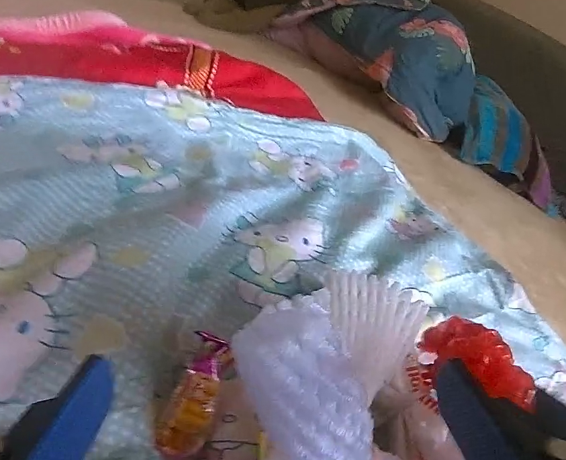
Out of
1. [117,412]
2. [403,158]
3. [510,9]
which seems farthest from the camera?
[510,9]

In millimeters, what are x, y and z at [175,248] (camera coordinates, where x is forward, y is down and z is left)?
(267, 12, 71)

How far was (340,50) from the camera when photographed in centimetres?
128.8

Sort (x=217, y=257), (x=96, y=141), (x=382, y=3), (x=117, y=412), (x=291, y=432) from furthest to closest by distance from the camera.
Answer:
(x=382, y=3), (x=96, y=141), (x=217, y=257), (x=117, y=412), (x=291, y=432)

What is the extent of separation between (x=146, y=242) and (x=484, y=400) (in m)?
0.22

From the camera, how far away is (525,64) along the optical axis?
145.5 cm

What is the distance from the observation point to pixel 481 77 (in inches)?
49.44

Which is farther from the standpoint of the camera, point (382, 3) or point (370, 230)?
point (382, 3)

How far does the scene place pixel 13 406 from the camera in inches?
6.30

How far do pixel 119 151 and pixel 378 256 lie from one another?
0.27 m

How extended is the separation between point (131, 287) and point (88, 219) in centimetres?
8.3

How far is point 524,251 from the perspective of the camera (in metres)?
0.70

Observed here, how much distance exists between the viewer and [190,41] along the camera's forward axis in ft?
2.18

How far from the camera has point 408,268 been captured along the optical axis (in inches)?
15.31

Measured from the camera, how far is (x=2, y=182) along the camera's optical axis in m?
0.26

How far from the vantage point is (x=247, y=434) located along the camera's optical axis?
20.3cm

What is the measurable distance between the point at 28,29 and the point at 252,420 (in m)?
0.71

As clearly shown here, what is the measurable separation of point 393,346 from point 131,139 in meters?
0.32

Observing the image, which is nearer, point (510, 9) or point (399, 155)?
point (399, 155)

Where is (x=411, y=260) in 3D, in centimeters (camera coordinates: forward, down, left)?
(40.1, 3.0, -12.9)

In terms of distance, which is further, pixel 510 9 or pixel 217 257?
pixel 510 9

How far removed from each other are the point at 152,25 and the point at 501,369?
1.21 m

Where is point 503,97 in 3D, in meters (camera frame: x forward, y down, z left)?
(1.128, -0.426, -0.698)
